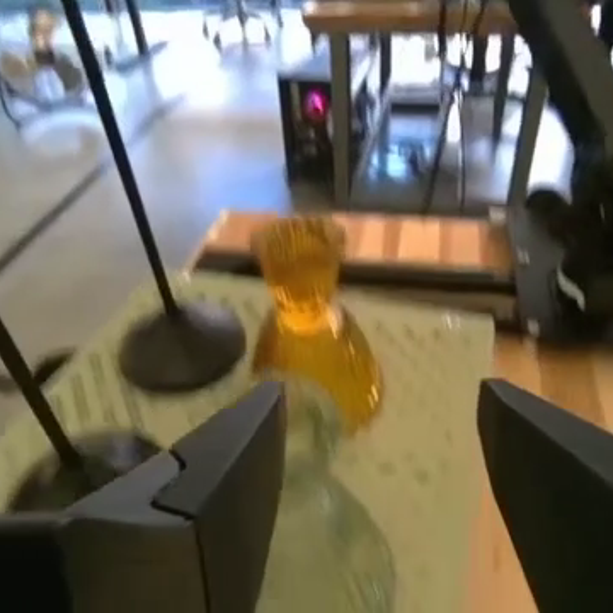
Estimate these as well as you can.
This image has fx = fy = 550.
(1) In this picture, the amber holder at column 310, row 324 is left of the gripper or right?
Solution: left
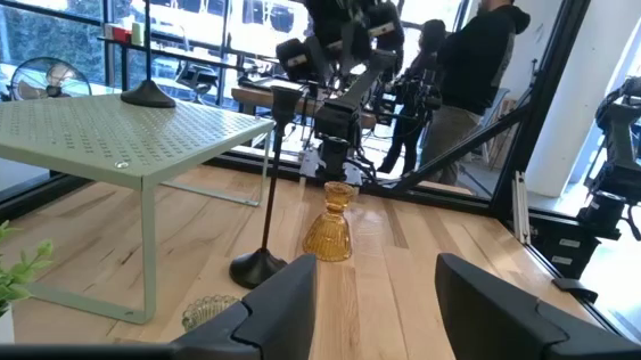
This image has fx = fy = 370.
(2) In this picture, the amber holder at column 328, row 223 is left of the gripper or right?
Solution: left
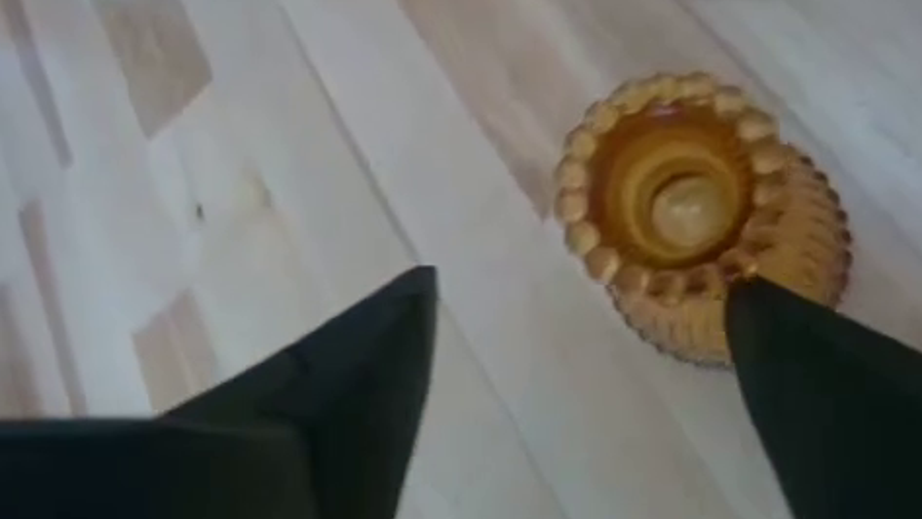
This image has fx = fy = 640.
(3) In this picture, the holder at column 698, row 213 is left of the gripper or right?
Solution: right
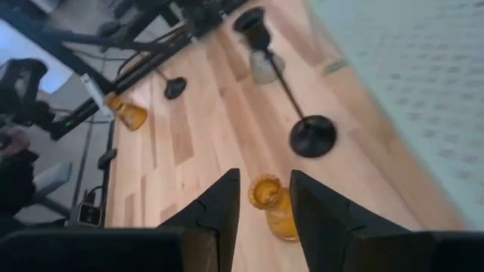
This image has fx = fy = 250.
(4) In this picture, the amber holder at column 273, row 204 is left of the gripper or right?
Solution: right
